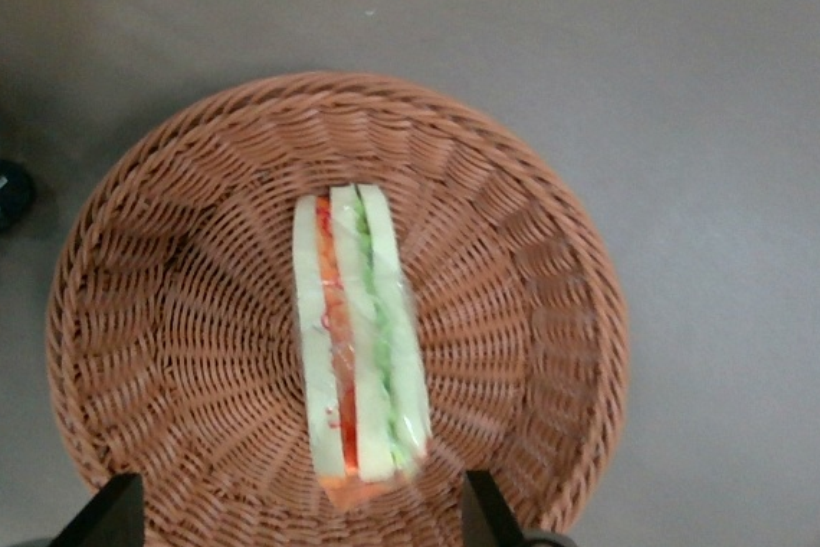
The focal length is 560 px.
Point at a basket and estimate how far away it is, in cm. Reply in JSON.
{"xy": [150, 324], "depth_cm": 31.9}
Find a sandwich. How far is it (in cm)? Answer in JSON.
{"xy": [353, 346], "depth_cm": 23.6}
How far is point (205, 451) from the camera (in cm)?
33.4
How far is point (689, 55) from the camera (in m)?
0.302
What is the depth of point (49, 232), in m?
0.327
